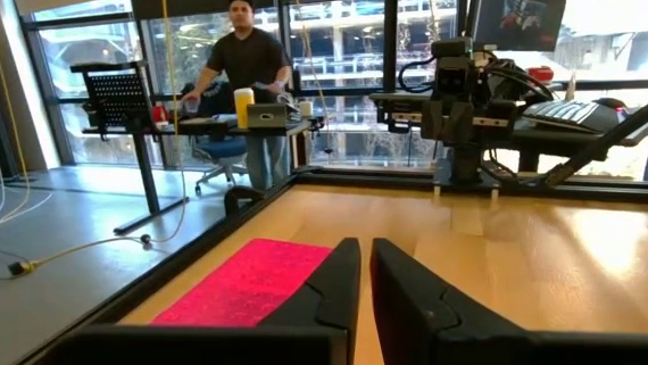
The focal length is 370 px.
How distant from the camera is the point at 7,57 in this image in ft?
13.73

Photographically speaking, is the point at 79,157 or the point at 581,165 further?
the point at 79,157

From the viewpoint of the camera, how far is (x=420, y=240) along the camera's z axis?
0.54 m

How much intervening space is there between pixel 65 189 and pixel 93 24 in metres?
1.85

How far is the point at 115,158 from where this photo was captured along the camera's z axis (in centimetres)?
475.4

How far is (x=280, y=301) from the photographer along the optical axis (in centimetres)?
30.8

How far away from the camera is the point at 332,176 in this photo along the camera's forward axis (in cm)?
83.1

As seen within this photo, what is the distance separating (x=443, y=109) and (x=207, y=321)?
45.6 centimetres

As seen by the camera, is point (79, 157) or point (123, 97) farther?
point (79, 157)

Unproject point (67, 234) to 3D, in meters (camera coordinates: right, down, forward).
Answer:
(-2.101, 0.429, 3.023)

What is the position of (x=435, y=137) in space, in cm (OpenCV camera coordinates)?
(16.5, -6.7, 53.9)

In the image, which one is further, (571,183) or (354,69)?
(354,69)

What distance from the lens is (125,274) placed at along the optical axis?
2381 mm

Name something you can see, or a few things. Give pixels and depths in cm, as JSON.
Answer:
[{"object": "pink lid", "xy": [243, 282], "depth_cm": 33.8}]

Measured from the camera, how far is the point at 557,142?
2.824 feet

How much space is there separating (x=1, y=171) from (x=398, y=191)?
17.908 feet

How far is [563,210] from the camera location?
62.5 cm

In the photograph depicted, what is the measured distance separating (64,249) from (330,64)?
2606 millimetres
